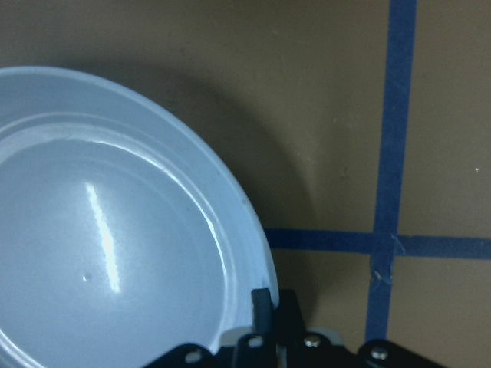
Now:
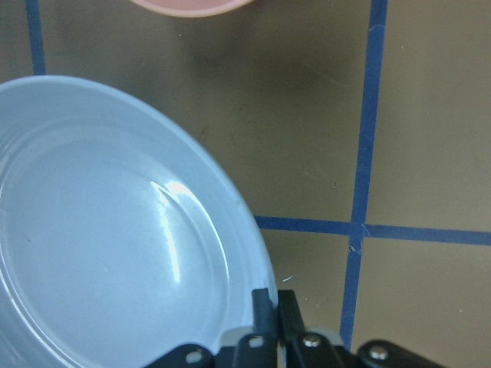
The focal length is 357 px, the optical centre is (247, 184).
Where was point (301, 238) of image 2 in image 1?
[293, 261]
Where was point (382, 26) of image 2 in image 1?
out of view
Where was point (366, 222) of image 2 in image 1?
[399, 232]
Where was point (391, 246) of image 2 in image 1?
[441, 270]
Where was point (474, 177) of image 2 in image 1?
out of view
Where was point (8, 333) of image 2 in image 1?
out of view
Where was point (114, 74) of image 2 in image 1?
out of view
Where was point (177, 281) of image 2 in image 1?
moved
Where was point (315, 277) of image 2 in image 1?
[318, 321]
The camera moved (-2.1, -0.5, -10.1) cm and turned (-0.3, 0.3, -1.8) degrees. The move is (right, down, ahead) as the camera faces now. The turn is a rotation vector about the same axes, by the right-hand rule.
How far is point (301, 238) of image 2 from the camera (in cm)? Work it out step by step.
Match in image 1: (293, 261)
Lens distortion: small
Corrected for the turn = (293, 261) rotated by (0.3, -0.3, 1.8) degrees = (289, 260)
Disparity in y = 260 - 238 = 22 px
Pixels from centre = 260 - 184 = 76 px
Depth = (focal length × move down - pixels from centre × move ahead) / disparity = (357 × (-0.5) - 76 × (-10.1)) / 22 = (-178.5 - (-767.6)) / 22 = 589.1 / 22 = 26.8 cm
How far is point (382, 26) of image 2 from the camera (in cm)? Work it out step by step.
Match in image 1: out of view, so can't triangulate
Estimated depth ≈ 22.4 cm
